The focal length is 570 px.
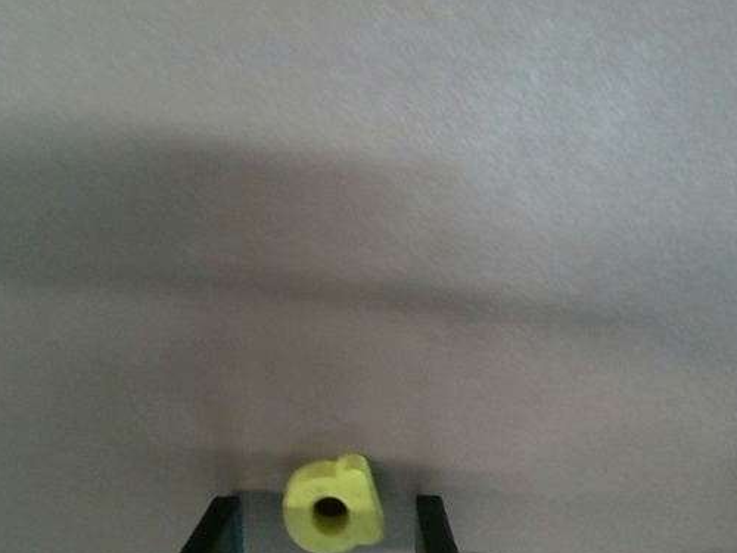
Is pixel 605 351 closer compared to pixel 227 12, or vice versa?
pixel 227 12

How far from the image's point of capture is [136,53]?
0.126 meters

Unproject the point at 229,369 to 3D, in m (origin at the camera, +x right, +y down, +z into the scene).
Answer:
(-0.035, 0.024, 0.143)

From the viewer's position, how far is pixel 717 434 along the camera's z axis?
0.155m

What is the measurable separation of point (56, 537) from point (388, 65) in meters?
0.151

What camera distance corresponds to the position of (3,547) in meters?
0.151

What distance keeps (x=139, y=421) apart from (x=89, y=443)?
15 mm

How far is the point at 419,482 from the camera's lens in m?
0.154

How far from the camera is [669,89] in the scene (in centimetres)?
13.3

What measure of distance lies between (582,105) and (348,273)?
0.067 metres

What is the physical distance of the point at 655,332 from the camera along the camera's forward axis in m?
0.147

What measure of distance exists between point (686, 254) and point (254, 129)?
10.9 cm

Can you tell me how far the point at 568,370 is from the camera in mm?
148

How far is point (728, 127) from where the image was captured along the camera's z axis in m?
0.136

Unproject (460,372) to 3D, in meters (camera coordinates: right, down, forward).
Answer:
(0.024, 0.025, 0.147)

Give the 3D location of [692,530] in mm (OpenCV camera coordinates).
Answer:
(94, 74, 162)

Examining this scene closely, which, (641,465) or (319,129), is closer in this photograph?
(319,129)

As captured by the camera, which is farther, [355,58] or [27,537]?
[27,537]

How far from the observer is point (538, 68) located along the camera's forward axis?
13.1 cm

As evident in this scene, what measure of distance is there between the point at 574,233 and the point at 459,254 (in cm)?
2.9
